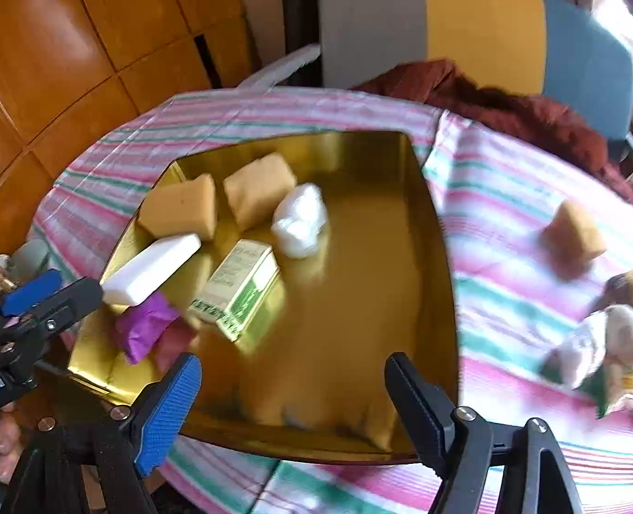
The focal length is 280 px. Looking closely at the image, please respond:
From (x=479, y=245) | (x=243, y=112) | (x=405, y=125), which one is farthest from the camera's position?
(x=243, y=112)

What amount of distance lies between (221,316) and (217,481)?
4.81 inches

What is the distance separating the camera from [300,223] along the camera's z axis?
0.23 m

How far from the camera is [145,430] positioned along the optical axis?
0.06 m

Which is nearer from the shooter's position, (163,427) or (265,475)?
(163,427)

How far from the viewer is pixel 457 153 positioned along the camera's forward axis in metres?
0.32

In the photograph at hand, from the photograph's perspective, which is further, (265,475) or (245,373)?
(245,373)

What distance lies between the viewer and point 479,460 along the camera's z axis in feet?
0.16

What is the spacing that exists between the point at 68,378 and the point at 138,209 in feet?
0.60

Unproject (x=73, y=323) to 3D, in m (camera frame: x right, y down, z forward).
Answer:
(-0.121, 0.031, 0.100)

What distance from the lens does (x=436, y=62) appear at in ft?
1.45

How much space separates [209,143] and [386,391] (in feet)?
1.41

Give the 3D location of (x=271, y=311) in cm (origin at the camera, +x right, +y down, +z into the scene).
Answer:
(-3.5, 4.3, 21.7)

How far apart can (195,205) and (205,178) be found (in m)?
0.03

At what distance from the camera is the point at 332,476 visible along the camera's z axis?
141mm

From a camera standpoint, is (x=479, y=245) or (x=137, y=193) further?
(x=137, y=193)

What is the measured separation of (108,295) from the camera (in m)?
0.19

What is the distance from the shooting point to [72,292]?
0.333 feet

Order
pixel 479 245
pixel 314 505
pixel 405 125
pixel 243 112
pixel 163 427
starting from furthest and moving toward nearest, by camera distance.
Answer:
pixel 243 112, pixel 405 125, pixel 479 245, pixel 314 505, pixel 163 427

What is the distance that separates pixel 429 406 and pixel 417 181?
19.3 cm

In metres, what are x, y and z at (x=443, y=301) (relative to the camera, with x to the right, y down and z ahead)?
(0.079, 0.026, 0.162)

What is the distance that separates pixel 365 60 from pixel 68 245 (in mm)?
977

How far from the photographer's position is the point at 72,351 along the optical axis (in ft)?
0.51
